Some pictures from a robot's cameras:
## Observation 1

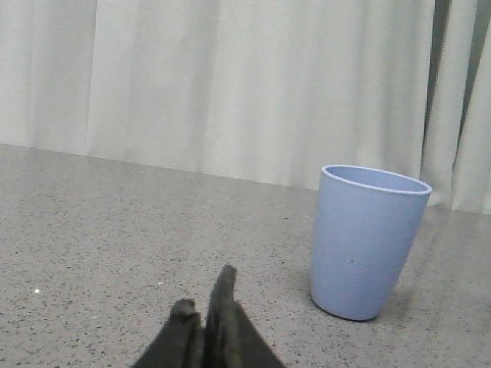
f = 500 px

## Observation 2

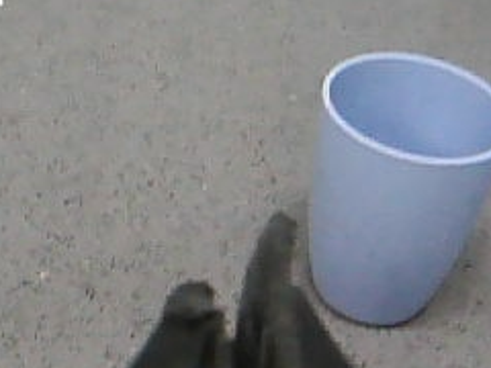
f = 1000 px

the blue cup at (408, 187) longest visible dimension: 12 cm
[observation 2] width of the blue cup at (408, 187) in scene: 7 cm
